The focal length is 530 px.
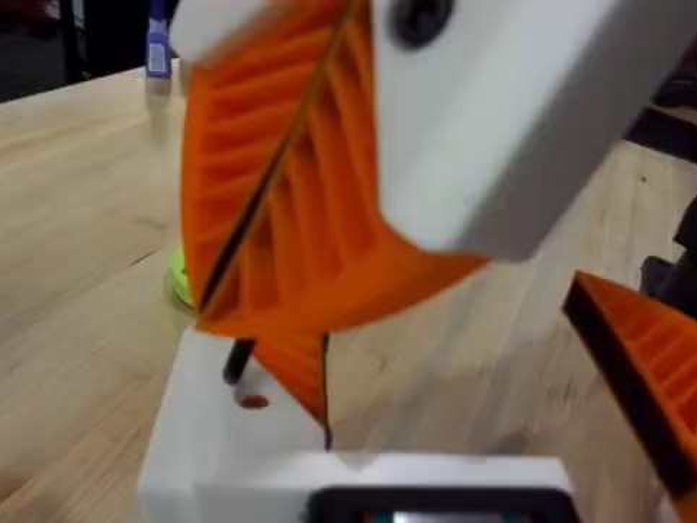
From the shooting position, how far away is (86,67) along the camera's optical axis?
198.8cm

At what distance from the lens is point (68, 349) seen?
339 millimetres

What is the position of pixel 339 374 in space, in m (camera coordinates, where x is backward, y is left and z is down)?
(-0.371, 0.007, 0.079)

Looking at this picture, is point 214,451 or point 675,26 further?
point 214,451

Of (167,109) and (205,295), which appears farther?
(167,109)

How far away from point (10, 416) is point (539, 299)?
0.423 meters

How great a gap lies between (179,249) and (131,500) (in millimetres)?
199

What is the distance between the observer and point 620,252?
0.596m

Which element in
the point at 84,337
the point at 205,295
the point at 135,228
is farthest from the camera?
the point at 135,228

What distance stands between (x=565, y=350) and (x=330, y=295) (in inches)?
15.29

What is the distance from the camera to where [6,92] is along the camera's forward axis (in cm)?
207.6

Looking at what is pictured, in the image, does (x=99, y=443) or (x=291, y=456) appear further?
(x=99, y=443)

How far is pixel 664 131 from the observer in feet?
3.536

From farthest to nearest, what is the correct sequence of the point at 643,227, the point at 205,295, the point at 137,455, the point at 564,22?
the point at 643,227 → the point at 137,455 → the point at 205,295 → the point at 564,22

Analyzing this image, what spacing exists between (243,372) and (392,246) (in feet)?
0.273

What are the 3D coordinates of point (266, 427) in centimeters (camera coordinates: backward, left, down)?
(-14.4, 2.3, 4.6)

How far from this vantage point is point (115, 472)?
0.280 meters

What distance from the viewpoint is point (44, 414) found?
29.8 centimetres

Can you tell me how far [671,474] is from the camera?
124mm

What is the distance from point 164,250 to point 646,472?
391 mm

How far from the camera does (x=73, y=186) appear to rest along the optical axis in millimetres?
486

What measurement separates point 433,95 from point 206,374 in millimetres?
105

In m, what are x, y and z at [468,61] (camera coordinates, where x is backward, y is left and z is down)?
(-0.081, -0.018, -0.030)
